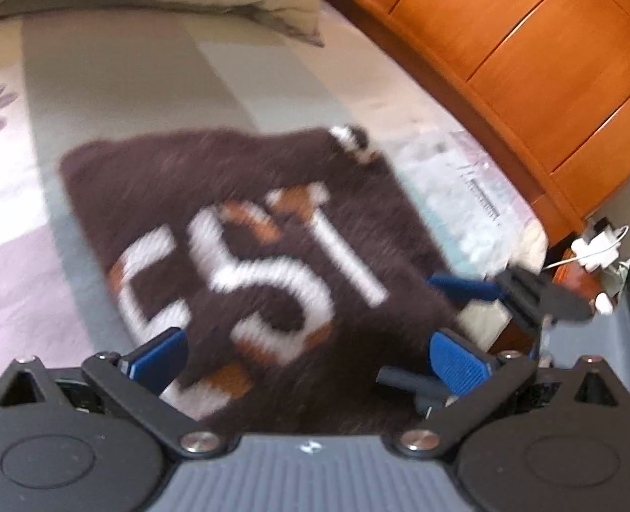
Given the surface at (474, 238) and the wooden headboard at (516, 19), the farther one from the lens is the wooden headboard at (516, 19).
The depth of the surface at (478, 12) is 60.1 centimetres.
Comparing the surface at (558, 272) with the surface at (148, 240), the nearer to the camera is the surface at (148, 240).
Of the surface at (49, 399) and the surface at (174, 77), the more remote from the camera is the surface at (174, 77).
